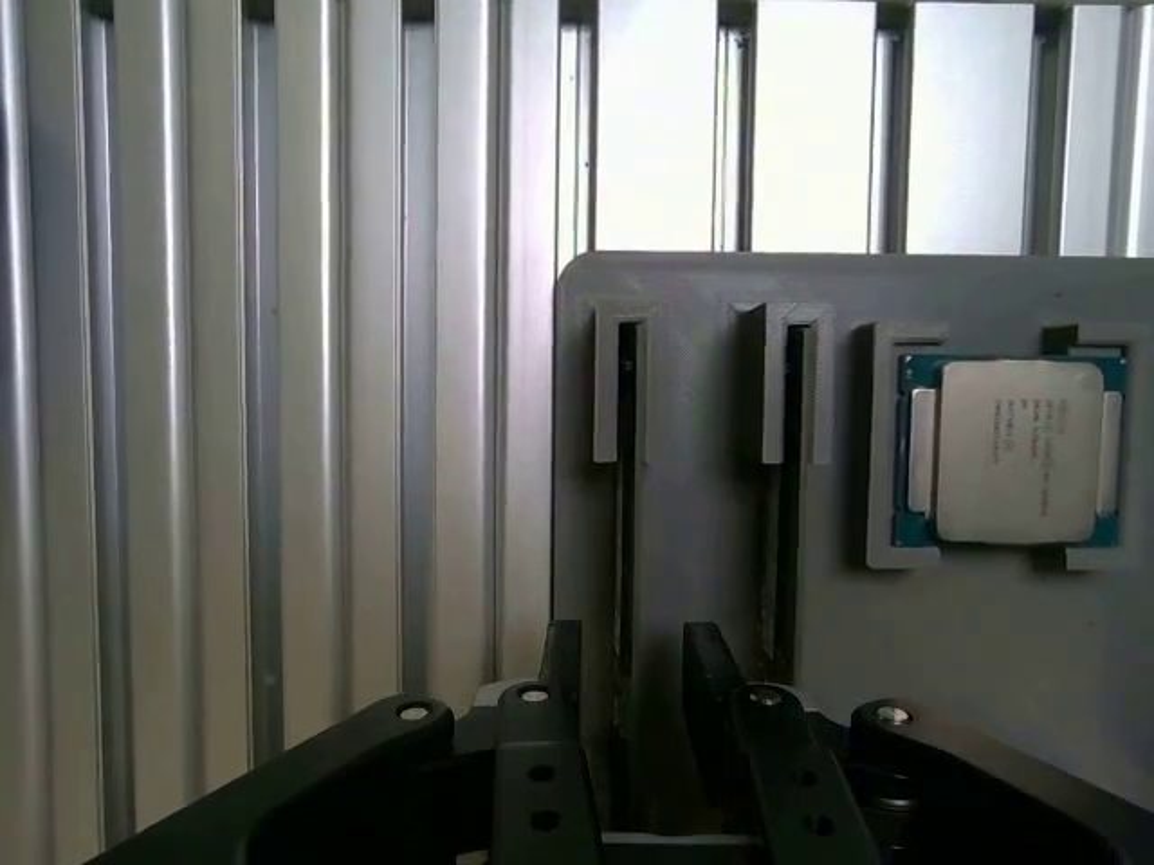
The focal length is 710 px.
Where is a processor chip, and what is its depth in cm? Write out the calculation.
Pixel: (1019, 422)
Edge pixels: (1017, 544), (1021, 360)
Apparent size = sqrt((1021 - 1017)^2 + (544 - 360)^2) = 184 px
Real size: about 4.2 cm
Distance from the camera = focal length * real size / apparent size = 710 * 4.2 / 184 = 16.2 cm
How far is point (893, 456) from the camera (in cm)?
16.5
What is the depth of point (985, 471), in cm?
16.1
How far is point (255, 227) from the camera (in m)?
0.183
